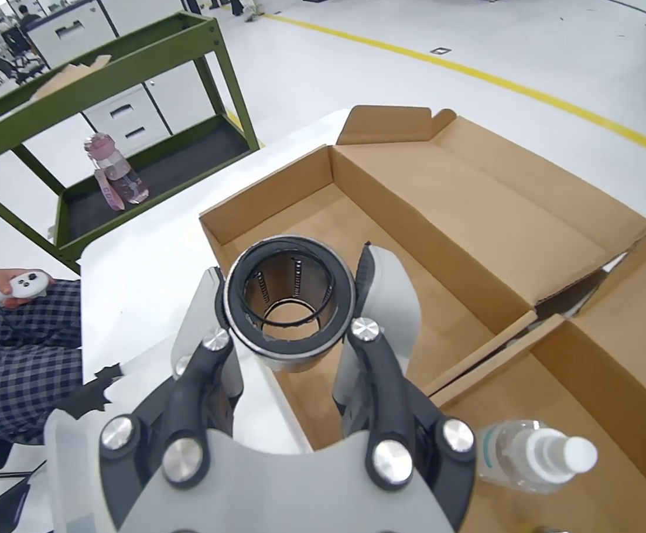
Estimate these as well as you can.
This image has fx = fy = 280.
Comparing how far pixel column 567, row 126 and pixel column 510, row 94 are from the camera, the farther is pixel column 510, row 94.
Relative to the camera, pixel column 500, row 109 sits at a depth of five feet.
From the viewpoint of this photo, pixel column 69, row 308 is two feet away.
The depth of pixel column 477, row 85 is six feet.
